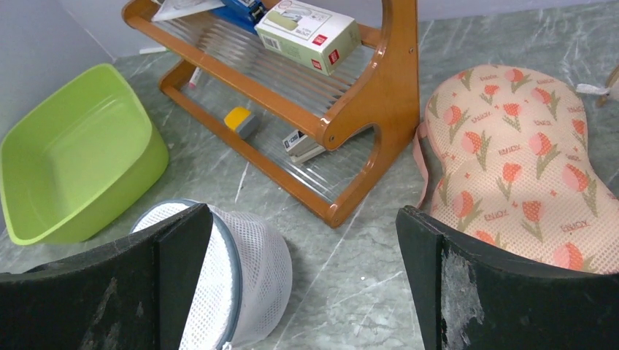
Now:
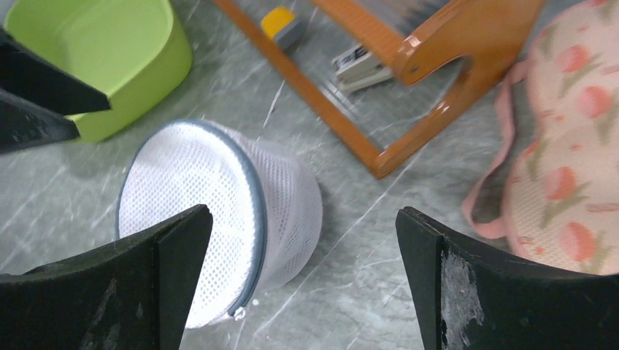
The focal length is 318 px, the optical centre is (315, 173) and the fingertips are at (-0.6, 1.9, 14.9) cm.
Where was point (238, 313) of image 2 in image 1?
[225, 348]
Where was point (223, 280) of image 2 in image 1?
[210, 321]
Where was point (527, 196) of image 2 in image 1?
[444, 218]
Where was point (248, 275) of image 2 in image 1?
[230, 311]
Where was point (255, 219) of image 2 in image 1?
[231, 265]
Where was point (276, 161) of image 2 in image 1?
[246, 224]
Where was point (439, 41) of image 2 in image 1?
[345, 116]
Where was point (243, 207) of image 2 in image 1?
[221, 259]
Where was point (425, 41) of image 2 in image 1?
[334, 118]
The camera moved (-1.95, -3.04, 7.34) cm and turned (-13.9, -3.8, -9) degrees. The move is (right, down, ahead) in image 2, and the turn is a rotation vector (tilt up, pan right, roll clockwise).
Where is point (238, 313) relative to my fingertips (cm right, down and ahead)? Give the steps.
Same point in image 1: (225, 348)
Lens distortion: small
Without the rotation = (225, 348) rotated by (13.9, 3.8, 9) degrees = (237, 244)
Disparity in y = 244 − 313 = -69 px
Pixels from centre = 244 − 173 = 71 px
Depth = (focal length × move down − pixels from centre × move ahead) ÷ disparity = (318 × (-3.04) − 71 × 7.34) ÷ (-69) = (-966.72 − 521.14) ÷ (-69) = -1487.86 ÷ (-69) = 21.6 cm
Right of the camera = (x − centre x) × depth ÷ focal length = (238 − 315) × 21.6 ÷ 318 = -5.2 cm
Down from the camera = (y − centre y) × depth ÷ focal length = (313 − 173) × 21.6 ÷ 318 = 9.5 cm
Offset = (right, down, depth) − fingertips = (-5.2, 9.5, 21.6) − (-0.6, 1.9, 14.9) = (-4.6, 7.6, 6.7) cm
Between the fingers? no
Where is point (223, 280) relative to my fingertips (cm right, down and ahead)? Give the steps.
Same point in image 1: (210, 321)
Lens distortion: small
Without the rotation = (210, 321) rotated by (13.9, 3.8, 9) degrees = (225, 219)
Disparity in y = 219 − 280 = -61 px
Pixels from centre = 219 − 173 = 46 px
Depth = (focal length × move down − pixels from centre × move ahead) ÷ disparity = (318 × (-3.04) − 46 × 7.34) ÷ (-61) = (-966.72 − 337.64) ÷ (-61) = -1304.36 ÷ (-61) = 21.4 cm
Right of the camera = (x − centre x) × depth ÷ focal length = (223 − 315) × 21.4 ÷ 318 = -6.2 cm
Down from the camera = (y − centre y) × depth ÷ focal length = (280 − 173) × 21.4 ÷ 318 = 7.2 cm
Offset = (right, down, depth) − fingertips = (-6.2, 7.2, 21.4) − (-0.6, 1.9, 14.9) = (-5.6, 5.3, 6.5) cm
Between the fingers? no
